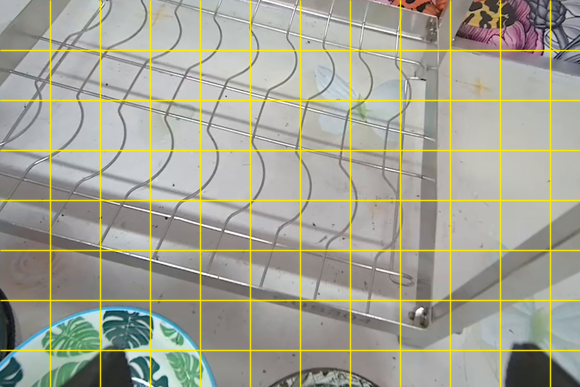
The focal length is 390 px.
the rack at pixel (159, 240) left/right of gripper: left
